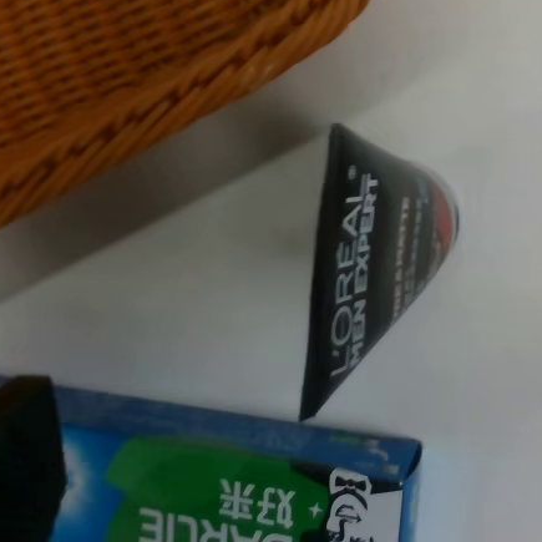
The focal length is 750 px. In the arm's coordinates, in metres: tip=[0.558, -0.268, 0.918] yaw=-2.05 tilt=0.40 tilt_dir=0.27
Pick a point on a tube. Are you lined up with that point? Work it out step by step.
Tube: at (368, 267)
Where the gripper would land: (490, 275)
Gap right in the image ~ -0.024 m
Gap up in the image ~ 0.016 m
Image right, in the arm's axes = (cos(yaw), sin(yaw)) = (cos(-2.05), sin(-2.05)) = (-0.461, -0.887)
Image up, in the arm's axes = (-sin(yaw), cos(yaw)) = (0.887, -0.461)
Move = gap right * image right + gap up * image up = -0.024 * (-0.461, -0.887) + 0.016 * (0.887, -0.461) = (0.025, 0.014) m
Target = tip + move = (0.558, -0.268) + (0.025, 0.014) = (0.583, -0.254) m
Length of the move = sqrt(0.025**2 + 0.014**2) = 0.029 m
Lined up (within 0.02 m)? 0.029 >= 0.02, so no
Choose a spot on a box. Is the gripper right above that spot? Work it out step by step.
Box: at (223, 481)
Where the gripper would land: (490, 275)
Gap right in the image ~ -0.101 m
Gap up in the image ~ -0.081 m
Image right, in the arm's axes = (cos(yaw), sin(yaw)) = (cos(-2.05), sin(-2.05)) = (-0.461, -0.887)
Image up, in the arm's axes = (-sin(yaw), cos(yaw)) = (0.887, -0.461)
Move = gap right * image right + gap up * image up = -0.101 * (-0.461, -0.887) + (-0.081) * (0.887, -0.461) = (-0.025, 0.127) m
Target = tip + move = (0.558, -0.268) + (-0.025, 0.127) = (0.533, -0.141) m
Length of the move = sqrt((-0.025)**2 + 0.127**2) = 0.129 m
Lined up (within 0.02 m)? 0.129 >= 0.02, so no
